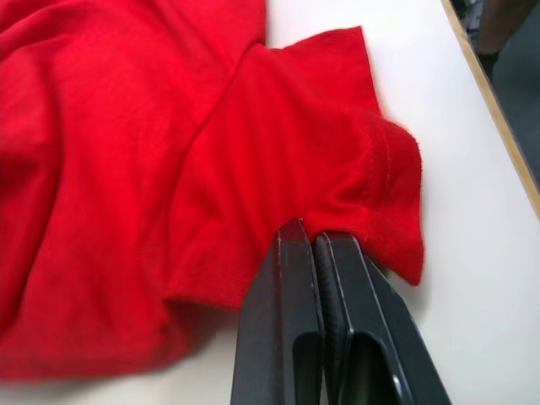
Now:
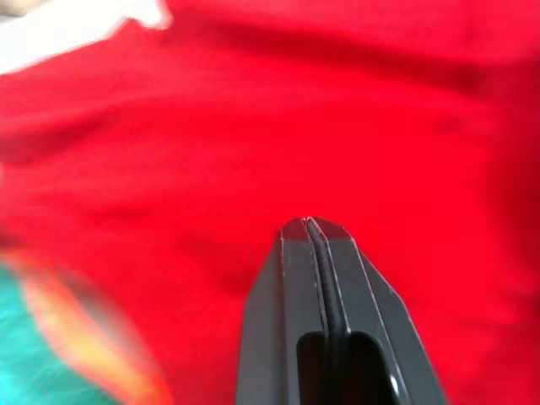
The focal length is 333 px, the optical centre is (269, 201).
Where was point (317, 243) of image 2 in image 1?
on the gripper
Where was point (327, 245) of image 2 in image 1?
on the gripper
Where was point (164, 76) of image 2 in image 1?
out of view
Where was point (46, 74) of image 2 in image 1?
out of view
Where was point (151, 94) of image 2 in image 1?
out of view
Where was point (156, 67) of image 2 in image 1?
out of view
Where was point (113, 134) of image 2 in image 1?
out of view
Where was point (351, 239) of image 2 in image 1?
on the gripper
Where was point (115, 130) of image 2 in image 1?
out of view
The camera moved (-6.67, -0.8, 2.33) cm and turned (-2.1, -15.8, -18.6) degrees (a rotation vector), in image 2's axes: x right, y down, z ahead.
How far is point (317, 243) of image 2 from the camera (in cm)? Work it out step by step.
Match in image 1: it moves with the camera, so can't triangulate
Estimated depth ~ 7.4 cm
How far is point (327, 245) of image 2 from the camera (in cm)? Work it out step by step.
Match in image 1: it moves with the camera, so can't triangulate
Estimated depth ~ 7.2 cm
